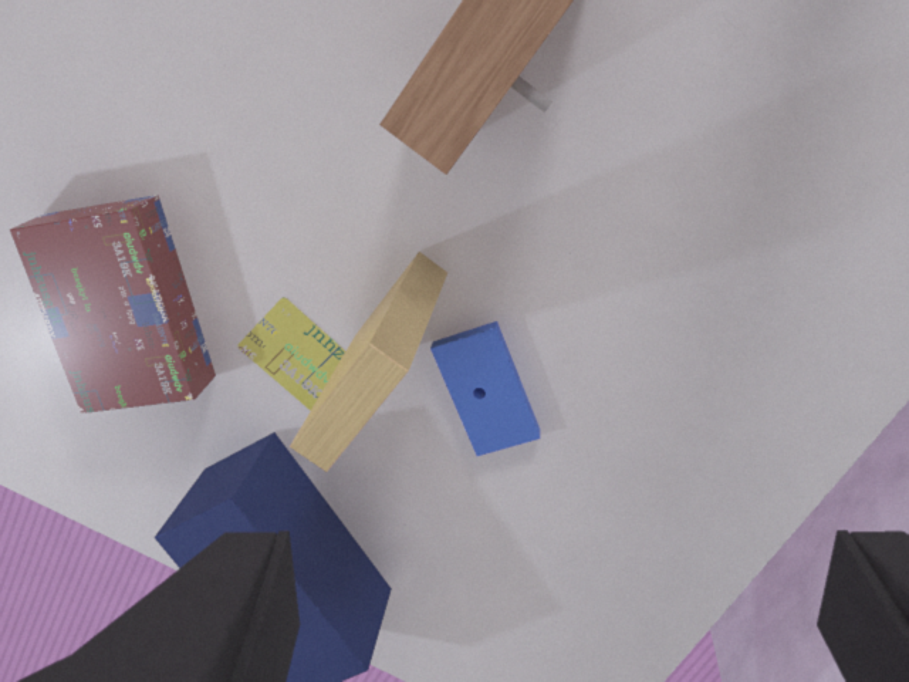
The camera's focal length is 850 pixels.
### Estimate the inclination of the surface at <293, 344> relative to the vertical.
around 90°

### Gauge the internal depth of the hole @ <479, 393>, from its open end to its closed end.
around 0.009 m

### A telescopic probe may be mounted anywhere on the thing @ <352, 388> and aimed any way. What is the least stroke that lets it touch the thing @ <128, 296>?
around 0.108 m

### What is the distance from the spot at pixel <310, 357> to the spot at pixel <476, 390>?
around 0.117 m

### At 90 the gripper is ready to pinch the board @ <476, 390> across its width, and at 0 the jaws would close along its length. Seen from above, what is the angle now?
around 69°

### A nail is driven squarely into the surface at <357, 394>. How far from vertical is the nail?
around 0°

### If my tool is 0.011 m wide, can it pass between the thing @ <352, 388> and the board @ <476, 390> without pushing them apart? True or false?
true

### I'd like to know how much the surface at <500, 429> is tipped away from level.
around 0°

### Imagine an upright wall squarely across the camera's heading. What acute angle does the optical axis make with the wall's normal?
around 66°

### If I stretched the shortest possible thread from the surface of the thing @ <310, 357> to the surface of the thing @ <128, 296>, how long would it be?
around 0.022 m

